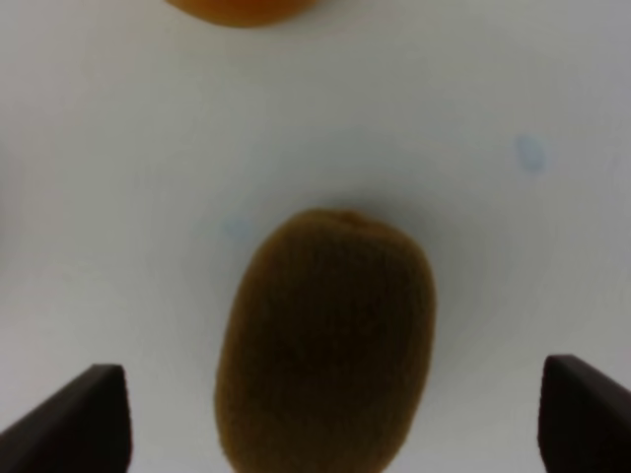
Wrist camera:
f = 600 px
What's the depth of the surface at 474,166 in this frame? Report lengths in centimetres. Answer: 18.8 cm
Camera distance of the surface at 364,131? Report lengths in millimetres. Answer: 184 mm
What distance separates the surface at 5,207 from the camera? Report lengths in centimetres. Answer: 18.1 cm
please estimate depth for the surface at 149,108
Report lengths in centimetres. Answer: 18.0 cm
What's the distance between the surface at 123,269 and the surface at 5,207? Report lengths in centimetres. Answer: 3.9 cm
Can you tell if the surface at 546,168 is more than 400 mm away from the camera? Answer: No
